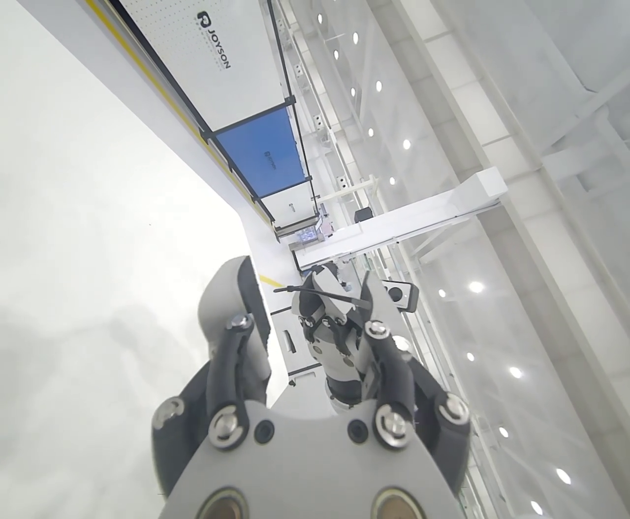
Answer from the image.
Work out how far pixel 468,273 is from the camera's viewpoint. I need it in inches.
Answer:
Somewhere near 135.7 in.
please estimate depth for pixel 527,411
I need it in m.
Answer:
3.077 m.
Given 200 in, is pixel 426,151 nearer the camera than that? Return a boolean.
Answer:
true
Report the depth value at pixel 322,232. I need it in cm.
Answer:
That's 333.7 cm.
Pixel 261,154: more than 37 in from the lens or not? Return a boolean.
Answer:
true
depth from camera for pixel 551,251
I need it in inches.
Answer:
95.8 in, roughly.
